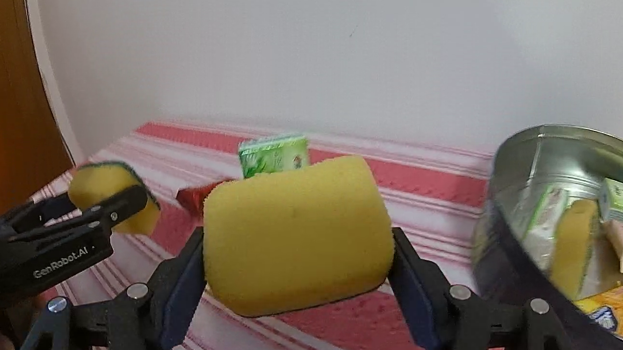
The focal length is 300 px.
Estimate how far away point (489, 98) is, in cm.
31.5
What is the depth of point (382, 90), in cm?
39.1
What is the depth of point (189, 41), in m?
0.510
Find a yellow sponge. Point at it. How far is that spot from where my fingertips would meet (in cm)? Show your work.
Where the fingertips would meet: at (298, 242), depth ≈ 12.9 cm
Yellow sponge: at (302, 238), depth ≈ 9.7 cm
Forward = object depth - fingertip depth = 9.7 - 12.9 = -3.2 cm
Right of the fingertips ≈ 0.1 cm
Down from the fingertips ≈ -1.0 cm
Total distance = √(forward² + right² + down²) = √((-3.2)² + 0.1² + (-1.0)²) = 3.4 cm
